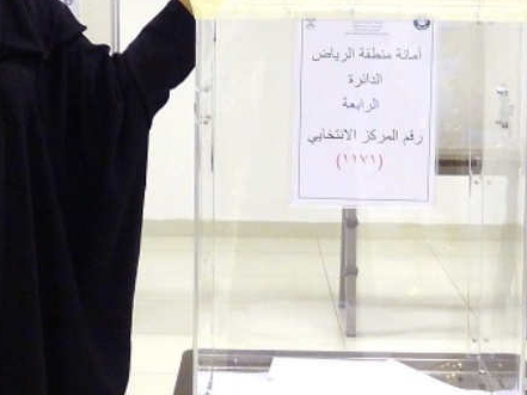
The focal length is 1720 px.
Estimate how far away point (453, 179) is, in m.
2.560
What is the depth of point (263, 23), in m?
2.564
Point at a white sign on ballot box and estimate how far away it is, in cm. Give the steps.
Pixel: (366, 111)
Opposite edges: (363, 204), (368, 20)
Size in the image = √((368 − 363)² + (204 − 20)²) = 184 px
Actual size ≈ 27.1 cm
Distance from the camera = focal length × actual size ÷ size in the image = 1720 × 27.1 ÷ 184 = 253.3 cm
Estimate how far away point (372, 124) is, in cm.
252.5
